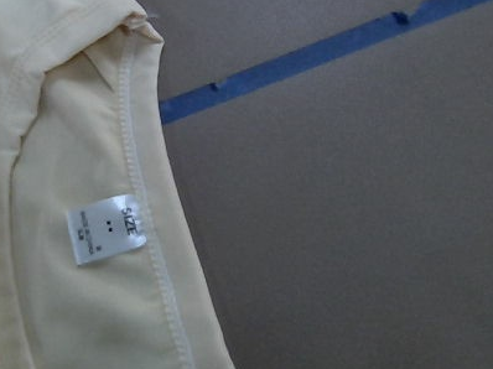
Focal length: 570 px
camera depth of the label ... 20.4 cm
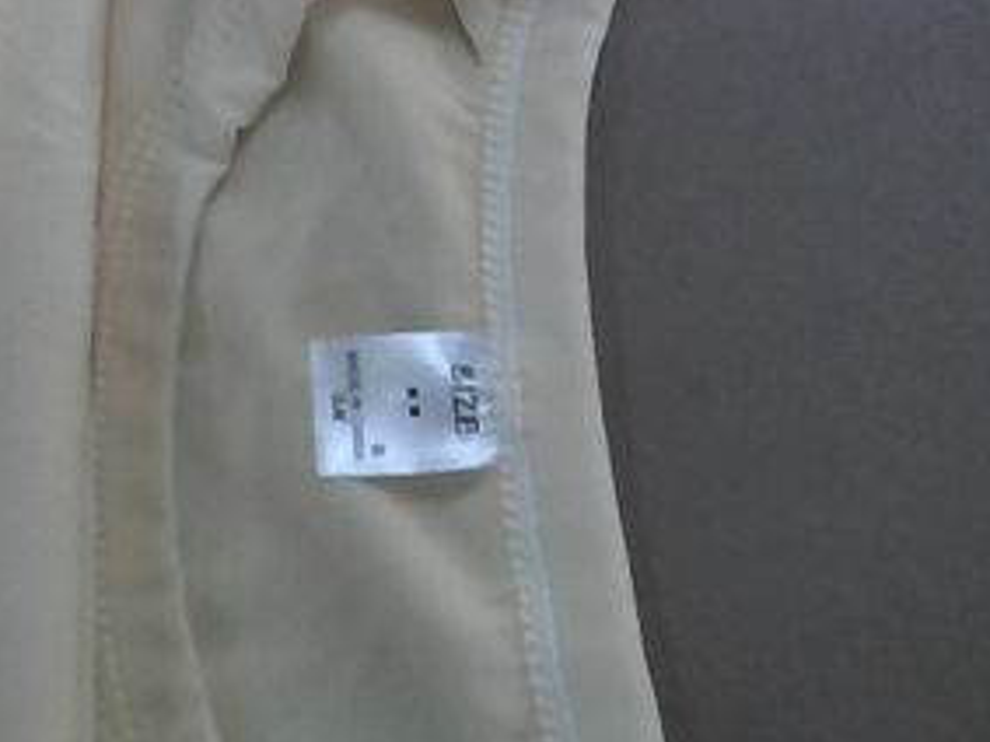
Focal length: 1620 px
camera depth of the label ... 23.2 cm
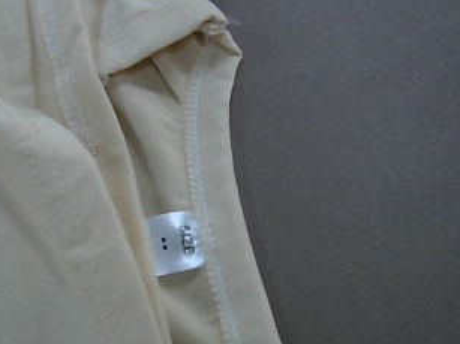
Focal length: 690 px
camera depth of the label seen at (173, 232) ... 22.3 cm
